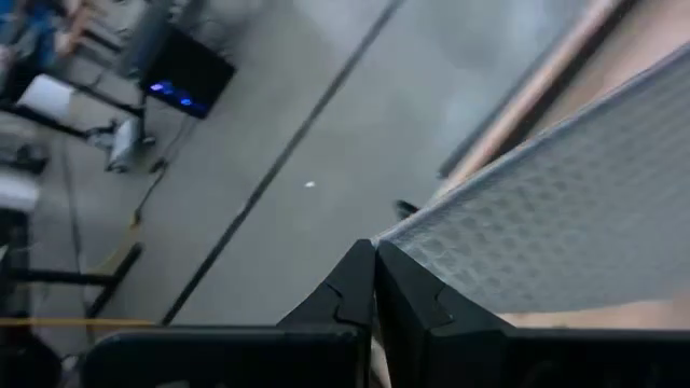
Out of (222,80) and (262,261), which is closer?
(262,261)

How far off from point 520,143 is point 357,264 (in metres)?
0.389

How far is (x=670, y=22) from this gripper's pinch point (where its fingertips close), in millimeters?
452

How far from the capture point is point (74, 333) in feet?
8.538

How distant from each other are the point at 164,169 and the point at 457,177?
9.598ft

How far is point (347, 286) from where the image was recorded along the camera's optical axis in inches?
2.91

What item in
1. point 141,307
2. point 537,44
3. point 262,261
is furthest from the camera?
point 141,307

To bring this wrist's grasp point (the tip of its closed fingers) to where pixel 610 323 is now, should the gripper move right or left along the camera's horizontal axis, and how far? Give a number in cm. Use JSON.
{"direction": "right", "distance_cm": 23.5}

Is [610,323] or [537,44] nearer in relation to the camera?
[610,323]

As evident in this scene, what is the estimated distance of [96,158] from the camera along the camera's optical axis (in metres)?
3.612

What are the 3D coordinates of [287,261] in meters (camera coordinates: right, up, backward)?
(-0.309, -0.327, -1.795)

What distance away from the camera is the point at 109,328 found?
2.518 meters

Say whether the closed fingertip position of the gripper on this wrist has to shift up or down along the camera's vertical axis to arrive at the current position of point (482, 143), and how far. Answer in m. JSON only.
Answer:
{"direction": "up", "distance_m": 0.086}

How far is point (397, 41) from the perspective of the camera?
178.9cm

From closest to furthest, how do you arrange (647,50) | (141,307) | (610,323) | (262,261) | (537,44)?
(610,323) → (647,50) → (537,44) → (262,261) → (141,307)

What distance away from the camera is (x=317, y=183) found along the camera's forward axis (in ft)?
6.014

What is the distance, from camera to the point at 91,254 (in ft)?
10.278

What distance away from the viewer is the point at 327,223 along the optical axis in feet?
5.647

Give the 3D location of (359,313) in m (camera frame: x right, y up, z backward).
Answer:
(0.002, -0.021, -0.063)

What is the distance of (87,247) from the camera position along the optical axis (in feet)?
10.525

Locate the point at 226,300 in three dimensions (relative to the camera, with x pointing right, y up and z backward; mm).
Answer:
(-688, -586, -1986)

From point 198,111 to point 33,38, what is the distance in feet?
3.533

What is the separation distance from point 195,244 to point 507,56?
82.17 inches

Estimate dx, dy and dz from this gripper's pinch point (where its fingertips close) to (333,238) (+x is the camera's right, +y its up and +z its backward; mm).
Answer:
(-76, -177, -1563)

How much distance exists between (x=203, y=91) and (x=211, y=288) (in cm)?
143.5

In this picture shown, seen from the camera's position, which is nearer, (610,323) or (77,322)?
(610,323)

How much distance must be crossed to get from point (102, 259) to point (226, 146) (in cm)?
167.6
